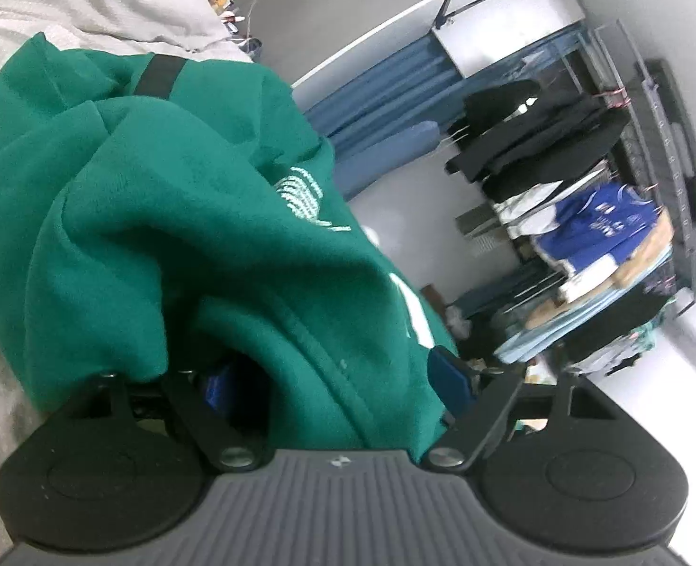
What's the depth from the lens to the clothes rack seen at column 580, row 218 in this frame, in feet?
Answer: 5.2
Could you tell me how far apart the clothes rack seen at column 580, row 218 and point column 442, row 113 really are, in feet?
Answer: 3.4
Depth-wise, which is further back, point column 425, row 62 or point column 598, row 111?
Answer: point column 425, row 62
